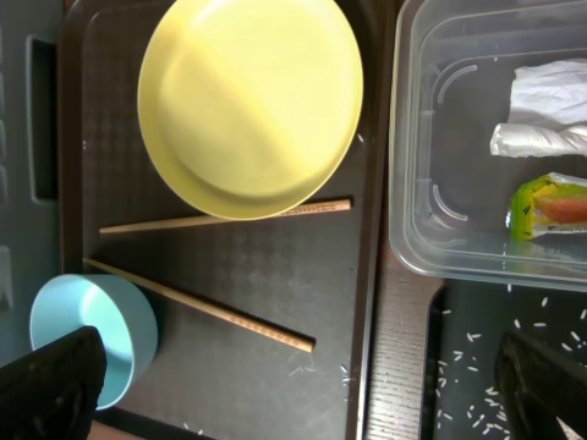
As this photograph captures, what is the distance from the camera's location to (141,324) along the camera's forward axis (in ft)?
1.110

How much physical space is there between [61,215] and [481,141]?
14.64 inches

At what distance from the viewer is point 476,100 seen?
0.256 meters

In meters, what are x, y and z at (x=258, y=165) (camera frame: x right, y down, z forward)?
(-0.027, -0.043, 0.313)

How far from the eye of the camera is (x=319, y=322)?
1.019 feet

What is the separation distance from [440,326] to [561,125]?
15.0 cm

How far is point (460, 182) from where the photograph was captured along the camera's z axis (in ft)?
0.867

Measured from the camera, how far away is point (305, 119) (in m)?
0.295

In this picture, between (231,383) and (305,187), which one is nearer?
(305,187)

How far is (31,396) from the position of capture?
74 mm

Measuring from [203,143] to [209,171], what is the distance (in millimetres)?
24

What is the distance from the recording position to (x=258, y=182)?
0.314 meters

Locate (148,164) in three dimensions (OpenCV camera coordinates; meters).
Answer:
(-0.129, -0.049, 0.352)

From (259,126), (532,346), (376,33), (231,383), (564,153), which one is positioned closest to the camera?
(532,346)

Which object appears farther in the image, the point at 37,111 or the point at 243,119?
the point at 37,111

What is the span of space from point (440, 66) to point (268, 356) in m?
0.255

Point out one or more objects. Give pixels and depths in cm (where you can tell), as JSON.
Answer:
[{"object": "dark brown serving tray", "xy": [273, 275], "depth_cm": 32.1}, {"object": "round yellow plate", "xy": [250, 104], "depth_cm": 31.0}, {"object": "clear plastic tub", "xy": [444, 245]}]

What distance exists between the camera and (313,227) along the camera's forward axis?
0.304 meters
